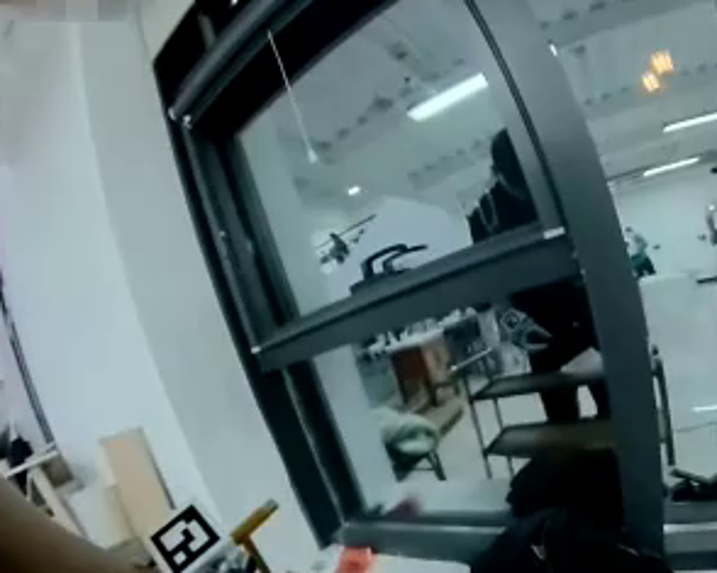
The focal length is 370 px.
The distance between the lens and pixel (362, 488) is 117.5 cm.
The camera sees pixel (523, 193) at a depth of 69.7 cm.
The camera is separated from pixel (391, 530) by 90.3 cm.
In this image, the depth of pixel (106, 335) is roughly 102.4 cm.
The camera depth at pixel (76, 327) is 121.4 cm.
Along the camera's viewing axis, pixel (515, 106) is 60.4 cm out.
The camera depth at pixel (581, 147) is 52.4 cm.
